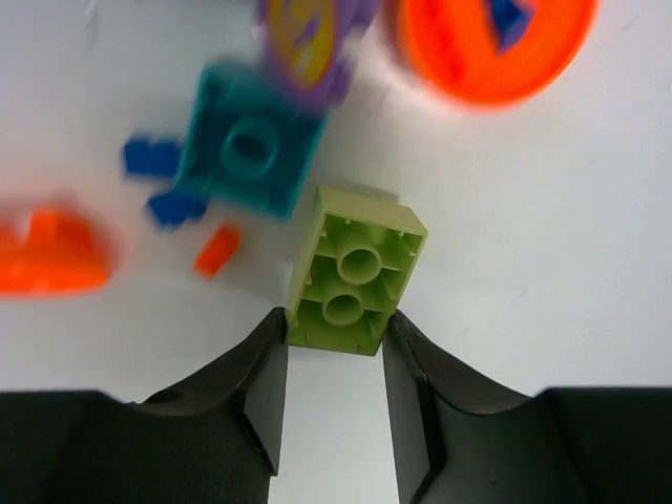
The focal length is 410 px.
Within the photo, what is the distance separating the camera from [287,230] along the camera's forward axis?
0.464 ft

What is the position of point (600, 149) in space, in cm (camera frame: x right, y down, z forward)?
(8.5, -3.5, 13.5)

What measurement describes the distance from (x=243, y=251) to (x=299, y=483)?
0.463 ft

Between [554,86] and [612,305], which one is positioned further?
[612,305]

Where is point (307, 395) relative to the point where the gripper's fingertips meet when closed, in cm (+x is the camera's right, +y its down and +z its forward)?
(-1.3, 4.0, 3.4)

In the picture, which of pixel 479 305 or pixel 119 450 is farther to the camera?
pixel 479 305

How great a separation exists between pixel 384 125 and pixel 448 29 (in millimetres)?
32

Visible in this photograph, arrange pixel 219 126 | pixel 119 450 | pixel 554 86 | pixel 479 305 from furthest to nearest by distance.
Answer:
1. pixel 479 305
2. pixel 554 86
3. pixel 219 126
4. pixel 119 450

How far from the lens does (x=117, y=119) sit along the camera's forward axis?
0.391ft

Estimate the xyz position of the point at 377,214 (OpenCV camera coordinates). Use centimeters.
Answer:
(1.0, -1.2, 11.7)

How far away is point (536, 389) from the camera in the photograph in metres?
0.19

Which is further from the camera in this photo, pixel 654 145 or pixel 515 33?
pixel 654 145

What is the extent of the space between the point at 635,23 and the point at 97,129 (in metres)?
0.16

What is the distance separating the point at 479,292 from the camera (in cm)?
16.1

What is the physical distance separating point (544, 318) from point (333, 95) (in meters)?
0.13

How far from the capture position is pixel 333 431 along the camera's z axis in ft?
0.64

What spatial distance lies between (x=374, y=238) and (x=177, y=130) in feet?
0.22

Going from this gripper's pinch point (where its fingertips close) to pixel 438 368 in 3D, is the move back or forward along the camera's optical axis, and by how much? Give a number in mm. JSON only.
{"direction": "back", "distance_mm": 59}

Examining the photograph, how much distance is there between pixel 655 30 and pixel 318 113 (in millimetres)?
102

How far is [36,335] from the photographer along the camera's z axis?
15.6 cm

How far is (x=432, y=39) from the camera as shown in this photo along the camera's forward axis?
0.10 m

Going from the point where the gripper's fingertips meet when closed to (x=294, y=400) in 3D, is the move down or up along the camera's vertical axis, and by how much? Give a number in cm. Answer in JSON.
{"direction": "down", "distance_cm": 4.2}

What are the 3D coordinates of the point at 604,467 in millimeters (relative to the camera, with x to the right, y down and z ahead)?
(20, 16, 32)

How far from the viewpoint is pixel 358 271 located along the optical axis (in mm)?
123

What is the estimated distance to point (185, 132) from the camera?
0.403 ft

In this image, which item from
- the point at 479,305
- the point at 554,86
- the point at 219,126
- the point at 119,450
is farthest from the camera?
the point at 479,305

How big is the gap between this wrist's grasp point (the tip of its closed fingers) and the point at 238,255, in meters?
0.04
